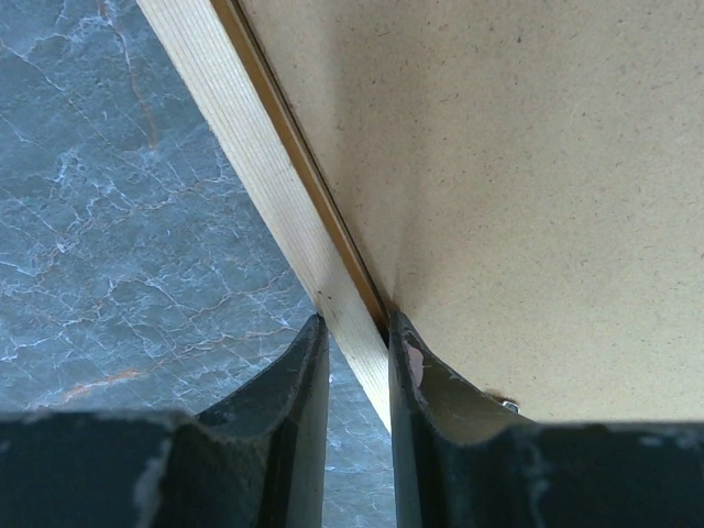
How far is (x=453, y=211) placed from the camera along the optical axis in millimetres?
134

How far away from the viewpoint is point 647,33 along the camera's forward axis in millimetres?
102

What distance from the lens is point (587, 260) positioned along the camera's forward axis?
0.136 metres

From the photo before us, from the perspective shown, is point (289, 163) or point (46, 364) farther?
point (46, 364)

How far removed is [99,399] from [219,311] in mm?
93

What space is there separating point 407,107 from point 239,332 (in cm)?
10.5

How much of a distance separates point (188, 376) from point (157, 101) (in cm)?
11.6

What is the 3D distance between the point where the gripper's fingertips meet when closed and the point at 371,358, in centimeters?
4.5

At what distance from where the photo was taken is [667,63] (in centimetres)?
10.4

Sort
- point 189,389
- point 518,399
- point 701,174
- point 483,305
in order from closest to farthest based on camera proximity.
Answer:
point 701,174 → point 483,305 → point 518,399 → point 189,389

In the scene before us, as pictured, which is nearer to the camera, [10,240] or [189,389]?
[10,240]

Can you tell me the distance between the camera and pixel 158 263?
16.4 cm

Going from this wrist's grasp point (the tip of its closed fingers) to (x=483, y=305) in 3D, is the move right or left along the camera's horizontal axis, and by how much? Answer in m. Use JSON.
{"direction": "right", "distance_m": 0.040}

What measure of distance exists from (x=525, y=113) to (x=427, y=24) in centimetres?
3.2

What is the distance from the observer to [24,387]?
222 mm

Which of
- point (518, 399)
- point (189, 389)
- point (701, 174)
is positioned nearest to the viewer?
point (701, 174)

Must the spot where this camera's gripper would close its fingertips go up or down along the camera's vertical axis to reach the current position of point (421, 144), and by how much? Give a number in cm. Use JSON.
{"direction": "up", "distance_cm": 5.0}

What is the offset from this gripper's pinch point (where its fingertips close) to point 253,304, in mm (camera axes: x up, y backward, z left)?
(5, -20, 37)

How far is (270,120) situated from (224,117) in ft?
0.040

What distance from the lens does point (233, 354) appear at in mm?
187

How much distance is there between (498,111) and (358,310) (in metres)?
0.072

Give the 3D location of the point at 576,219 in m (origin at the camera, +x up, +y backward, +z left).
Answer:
(0.012, -0.129, -0.062)

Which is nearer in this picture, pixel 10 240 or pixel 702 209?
pixel 702 209

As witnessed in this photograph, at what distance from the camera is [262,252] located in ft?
0.508

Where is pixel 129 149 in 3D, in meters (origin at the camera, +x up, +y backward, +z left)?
(0.033, -0.139, 0.065)

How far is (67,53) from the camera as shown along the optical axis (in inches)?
4.92

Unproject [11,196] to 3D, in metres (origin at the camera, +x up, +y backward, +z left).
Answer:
(0.022, -0.156, 0.110)
